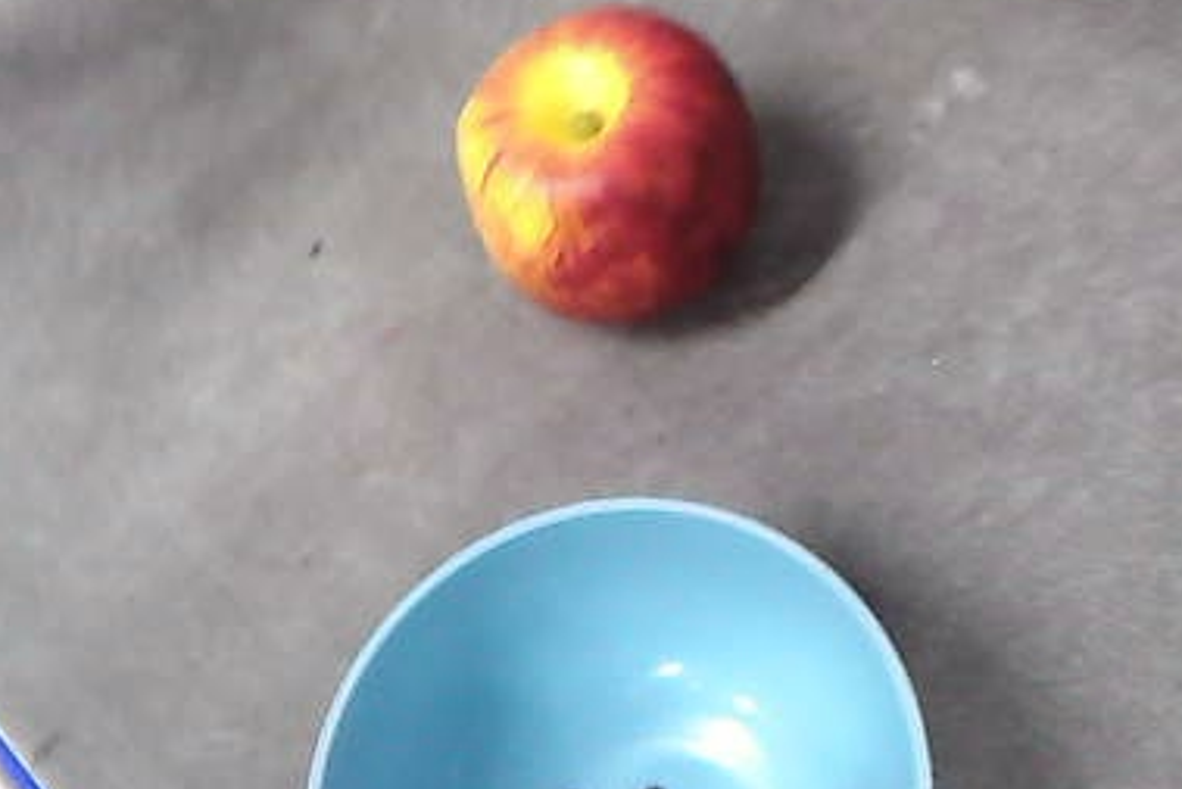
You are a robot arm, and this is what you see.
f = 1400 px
> What's the apple's width?
(a) 7.0 centimetres
(b) 11.6 centimetres
(a) 7.0 centimetres
> From the camera, how far is the apple?
(a) 93.8 centimetres
(b) 32.2 centimetres
(c) 55.0 centimetres
(b) 32.2 centimetres
> How far is the blue bowl from me, looking through this camera?
(a) 6.9 centimetres
(b) 31.5 centimetres
(c) 14.8 centimetres
(d) 67.2 centimetres
(b) 31.5 centimetres
